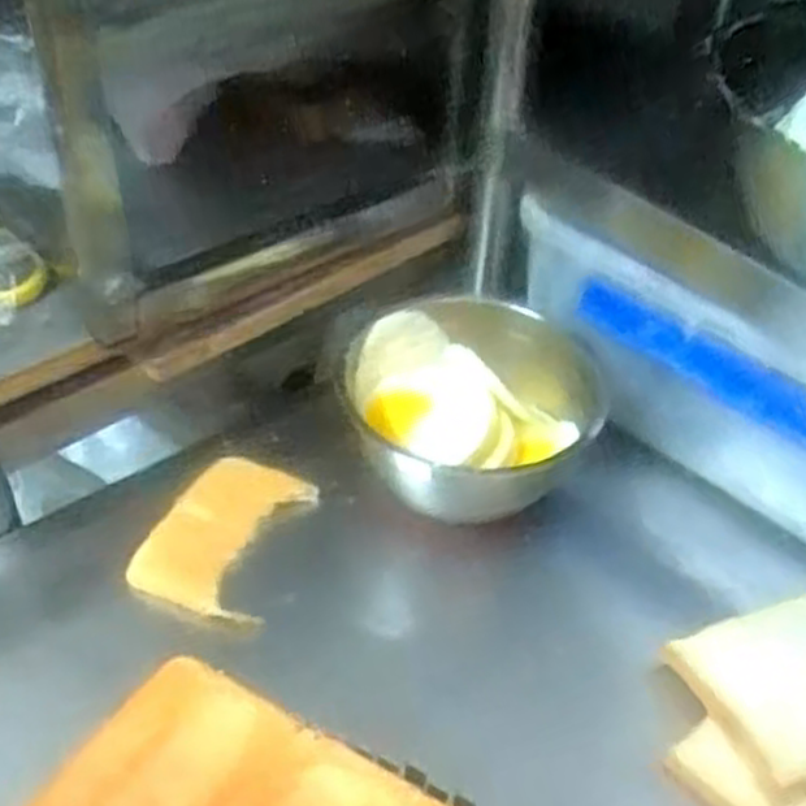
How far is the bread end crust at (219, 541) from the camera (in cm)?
66.5
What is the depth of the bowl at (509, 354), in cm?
70.9
